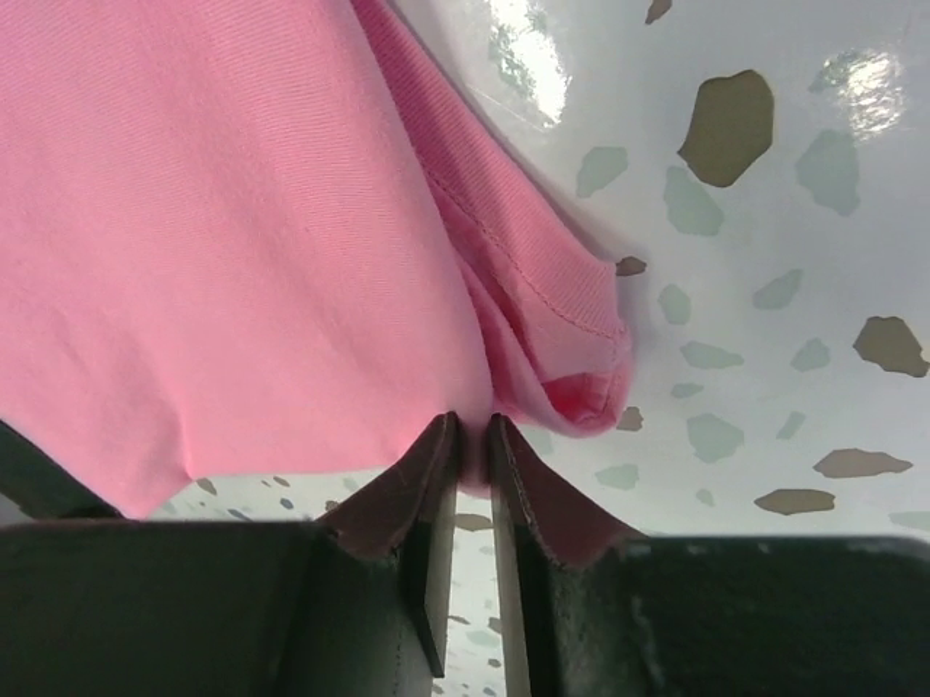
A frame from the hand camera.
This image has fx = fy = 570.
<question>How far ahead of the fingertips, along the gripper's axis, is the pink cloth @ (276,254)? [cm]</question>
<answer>Approximately 3.5 centimetres.</answer>
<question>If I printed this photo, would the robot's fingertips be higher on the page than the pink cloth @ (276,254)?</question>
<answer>No.</answer>
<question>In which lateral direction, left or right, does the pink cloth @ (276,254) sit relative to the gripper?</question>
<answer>Left.</answer>
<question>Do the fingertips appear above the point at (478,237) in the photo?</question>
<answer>No.</answer>
